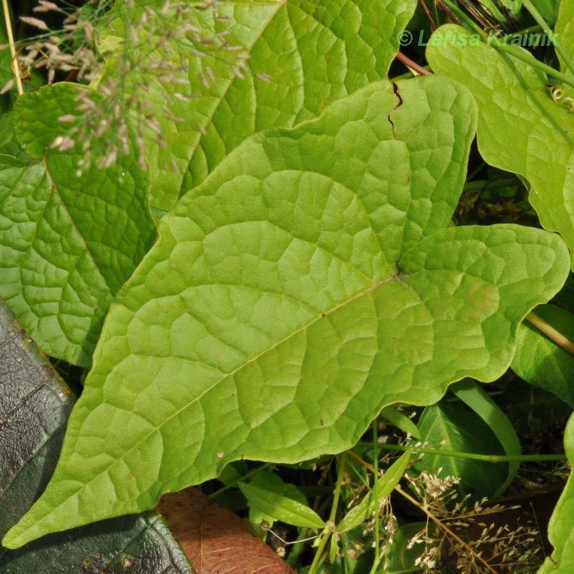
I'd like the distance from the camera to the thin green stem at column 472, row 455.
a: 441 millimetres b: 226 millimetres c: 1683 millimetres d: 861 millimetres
b
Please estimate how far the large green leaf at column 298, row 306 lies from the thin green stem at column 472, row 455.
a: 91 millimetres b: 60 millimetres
b
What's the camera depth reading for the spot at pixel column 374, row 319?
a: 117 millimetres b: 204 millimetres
b
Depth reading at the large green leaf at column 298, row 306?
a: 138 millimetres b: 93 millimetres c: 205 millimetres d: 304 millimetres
c
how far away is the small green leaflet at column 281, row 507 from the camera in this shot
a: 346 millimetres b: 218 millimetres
b
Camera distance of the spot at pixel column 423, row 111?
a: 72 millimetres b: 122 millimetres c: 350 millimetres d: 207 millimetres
d
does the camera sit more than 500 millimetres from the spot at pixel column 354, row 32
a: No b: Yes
a
